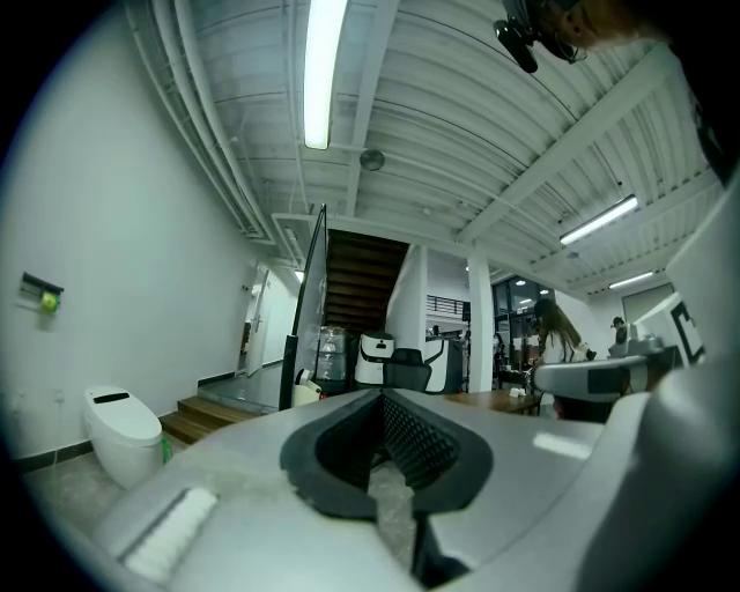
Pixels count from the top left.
The spot at <297, 389> has a depth from the camera of fifty centimetres.
From the lens, the spot at <376, 205> is about two hundred eight centimetres away.
Between the spot at <348, 383> and the spot at <357, 227>, the lens is nearest to the spot at <357, 227>.
In this image, the depth of the spot at <230, 236> is roughly two hundred one centimetres.
Measured from the camera, the farther of the spot at <387, 355> and the spot at <348, 305> is the spot at <348, 305>.
